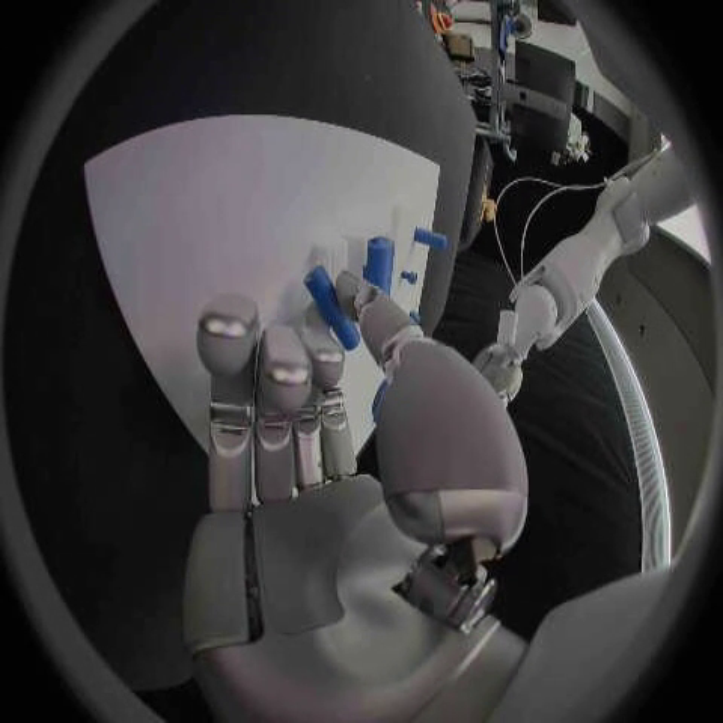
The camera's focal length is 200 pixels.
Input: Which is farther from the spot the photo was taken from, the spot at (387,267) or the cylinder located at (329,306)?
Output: The spot at (387,267) lies farther out.
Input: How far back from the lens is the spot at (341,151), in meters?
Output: Somewhere near 0.113 m.
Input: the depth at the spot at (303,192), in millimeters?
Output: Its depth is about 105 mm.
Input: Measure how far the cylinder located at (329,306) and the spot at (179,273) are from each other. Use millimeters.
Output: Estimated: 91 mm.
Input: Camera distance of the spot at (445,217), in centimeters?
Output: Around 37.7 cm.
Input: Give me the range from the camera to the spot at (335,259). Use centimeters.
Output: Depth: 15.0 cm.
